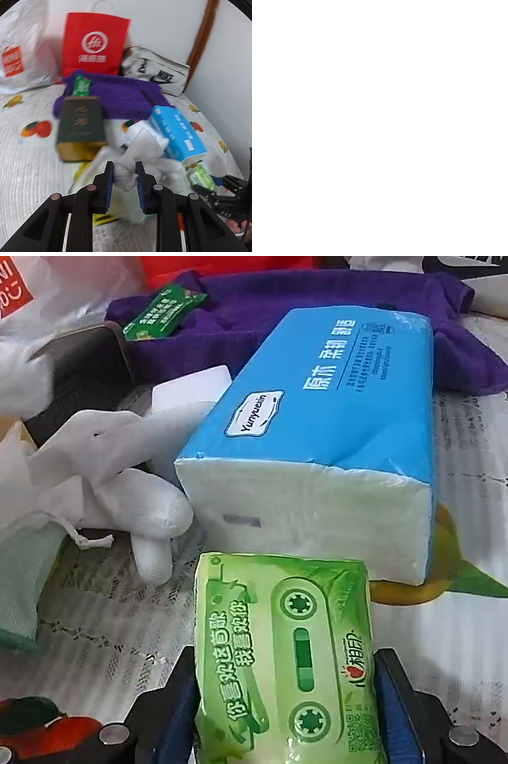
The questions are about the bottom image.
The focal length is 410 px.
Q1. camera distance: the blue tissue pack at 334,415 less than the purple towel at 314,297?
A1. Yes

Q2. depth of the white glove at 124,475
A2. 6.8 inches

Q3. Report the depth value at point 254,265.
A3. 17.2 inches

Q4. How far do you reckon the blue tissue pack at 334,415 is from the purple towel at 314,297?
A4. 13.4 inches

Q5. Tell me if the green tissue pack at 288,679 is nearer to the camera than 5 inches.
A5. Yes

